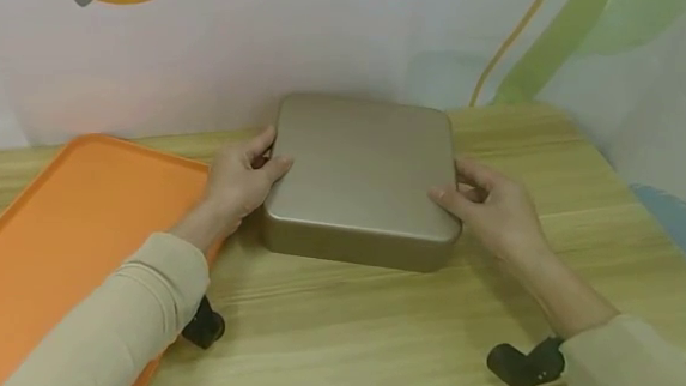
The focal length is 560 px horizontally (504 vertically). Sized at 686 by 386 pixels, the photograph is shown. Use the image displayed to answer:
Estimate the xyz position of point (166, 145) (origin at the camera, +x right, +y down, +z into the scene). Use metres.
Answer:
(-0.198, -0.058, 0.615)

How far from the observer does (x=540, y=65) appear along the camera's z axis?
69.0 cm

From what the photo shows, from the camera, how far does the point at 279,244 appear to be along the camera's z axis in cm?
55.7

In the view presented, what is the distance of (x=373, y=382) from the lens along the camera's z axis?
0.497m

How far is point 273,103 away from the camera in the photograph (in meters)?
0.613

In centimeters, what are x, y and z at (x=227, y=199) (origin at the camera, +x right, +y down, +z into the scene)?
(-9.5, 0.6, 45.9)

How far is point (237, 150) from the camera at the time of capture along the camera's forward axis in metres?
0.505

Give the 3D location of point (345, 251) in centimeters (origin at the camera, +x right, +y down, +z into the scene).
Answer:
(0.1, 6.2, 56.7)

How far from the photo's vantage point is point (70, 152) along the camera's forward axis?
1.935 ft

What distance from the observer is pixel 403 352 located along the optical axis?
1.687 ft

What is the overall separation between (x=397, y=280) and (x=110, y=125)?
0.349m

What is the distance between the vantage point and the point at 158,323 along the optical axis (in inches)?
14.36

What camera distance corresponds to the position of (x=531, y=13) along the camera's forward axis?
589 mm
